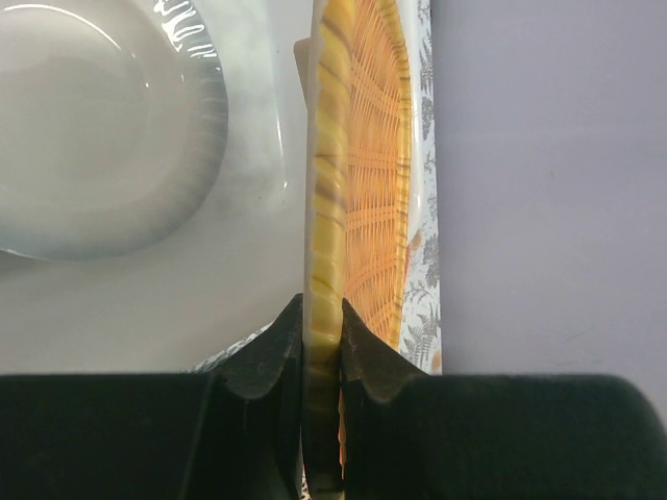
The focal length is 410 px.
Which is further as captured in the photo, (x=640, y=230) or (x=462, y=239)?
(x=462, y=239)

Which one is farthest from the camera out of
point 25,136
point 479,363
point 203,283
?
point 479,363

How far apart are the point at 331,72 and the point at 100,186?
196 millimetres

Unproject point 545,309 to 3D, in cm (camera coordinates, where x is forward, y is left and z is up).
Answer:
(62.9, -34.1, -8.7)

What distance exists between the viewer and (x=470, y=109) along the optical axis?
61.2 centimetres

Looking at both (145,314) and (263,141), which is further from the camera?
(263,141)

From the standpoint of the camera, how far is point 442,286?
72.8 cm

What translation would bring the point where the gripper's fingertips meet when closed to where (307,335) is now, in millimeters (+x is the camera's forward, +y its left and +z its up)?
(-48, 3, -2)

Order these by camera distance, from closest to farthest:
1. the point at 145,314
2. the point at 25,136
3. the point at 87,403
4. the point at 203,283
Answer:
1. the point at 87,403
2. the point at 25,136
3. the point at 145,314
4. the point at 203,283

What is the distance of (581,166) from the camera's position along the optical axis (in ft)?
1.79

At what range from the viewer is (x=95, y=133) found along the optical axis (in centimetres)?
24.1

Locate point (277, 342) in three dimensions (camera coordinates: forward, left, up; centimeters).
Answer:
(9.6, 1.1, -2.1)

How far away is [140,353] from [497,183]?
0.54 meters

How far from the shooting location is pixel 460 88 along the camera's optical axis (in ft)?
2.01

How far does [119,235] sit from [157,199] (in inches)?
1.30

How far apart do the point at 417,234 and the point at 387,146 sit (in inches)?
15.87

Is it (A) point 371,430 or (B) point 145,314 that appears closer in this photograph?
(A) point 371,430

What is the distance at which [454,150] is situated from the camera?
644 mm

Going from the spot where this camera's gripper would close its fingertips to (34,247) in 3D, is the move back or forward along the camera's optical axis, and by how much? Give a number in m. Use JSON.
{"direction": "forward", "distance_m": 0.064}

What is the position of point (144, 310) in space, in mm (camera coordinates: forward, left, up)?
(291, 130, -41)

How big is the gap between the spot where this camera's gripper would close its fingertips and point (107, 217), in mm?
161

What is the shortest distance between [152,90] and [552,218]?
54.9 cm

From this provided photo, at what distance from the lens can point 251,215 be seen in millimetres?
357

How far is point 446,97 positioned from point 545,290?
333mm

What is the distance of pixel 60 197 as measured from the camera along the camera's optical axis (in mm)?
229

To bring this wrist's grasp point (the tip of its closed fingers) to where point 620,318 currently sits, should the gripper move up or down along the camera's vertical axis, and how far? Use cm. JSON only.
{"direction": "down", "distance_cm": 7.2}

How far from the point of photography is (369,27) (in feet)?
0.54
